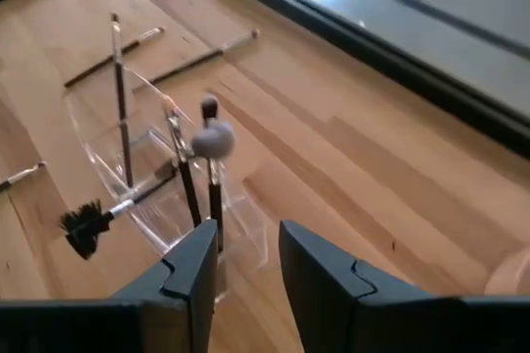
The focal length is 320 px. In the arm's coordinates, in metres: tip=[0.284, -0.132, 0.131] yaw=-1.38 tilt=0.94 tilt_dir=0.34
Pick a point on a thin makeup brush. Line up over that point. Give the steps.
Thin makeup brush: at (117, 54)
Where the gripper would land: (276, 307)
Gap right in the picture ≈ -0.171 m
Gap up in the picture ≈ 0.297 m
Picture right, in the arm's axes = (cos(yaw), sin(yaw)) = (cos(-1.38), sin(-1.38)) = (0.190, -0.982)
Picture up, in the arm's axes = (-sin(yaw), cos(yaw)) = (0.982, 0.190)
Move = gap right × picture right + gap up × picture up = -0.171 × (0.190, -0.982) + 0.297 × (0.982, 0.190) = (0.259, 0.224) m
Target = tip + move = (0.284, -0.132) + (0.259, 0.224) = (0.543, 0.092) m
Distance to move = √(0.259² + 0.224²) = 0.342 m
Lined up already (within 0.02 m)? 0.342 ≥ 0.02, so no
